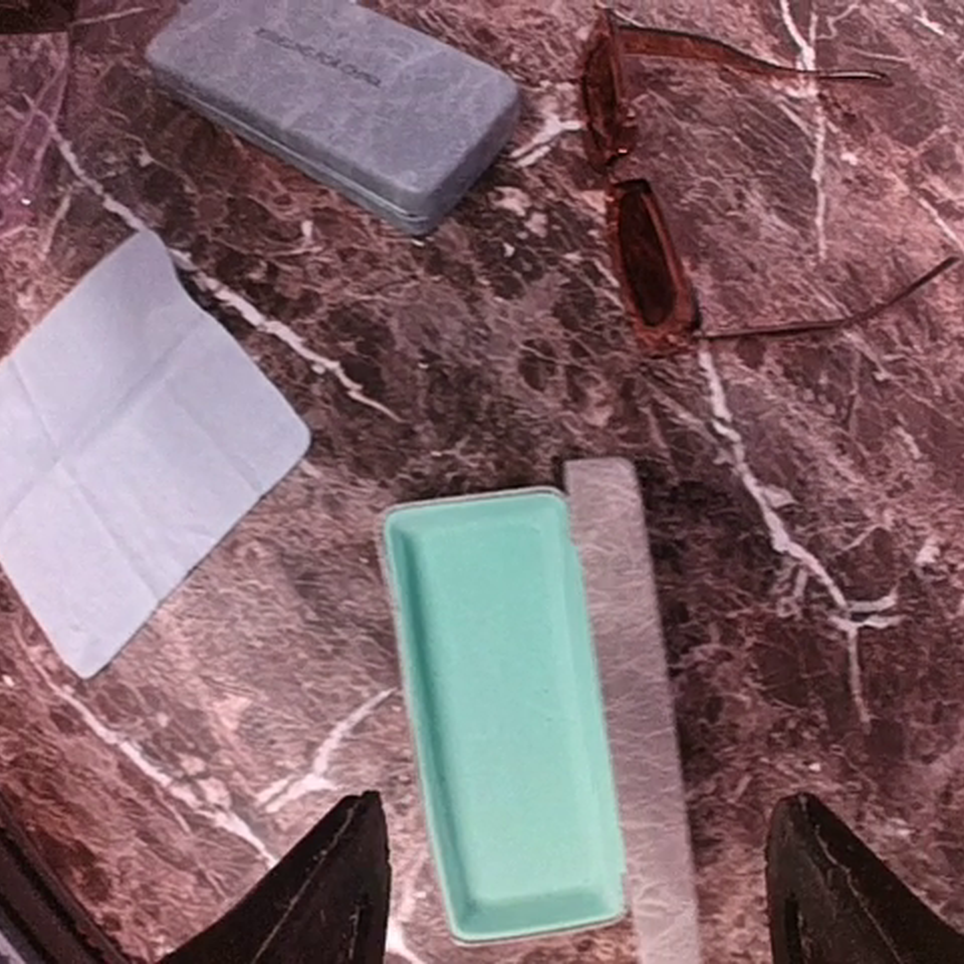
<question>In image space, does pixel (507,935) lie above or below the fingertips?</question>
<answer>Pixel (507,935) appears below the fingertips in the picture.</answer>
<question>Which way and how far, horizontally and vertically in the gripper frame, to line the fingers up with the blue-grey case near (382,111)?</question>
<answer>It's 2.8 inches left and 4.5 inches up in the gripper's frame.</answer>
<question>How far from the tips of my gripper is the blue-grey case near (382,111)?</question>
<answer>9.3 inches in a straight line.</answer>
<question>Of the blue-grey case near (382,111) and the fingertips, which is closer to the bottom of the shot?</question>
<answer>The fingertips are closer to the bottom edge than the blue-grey case near (382,111).</answer>
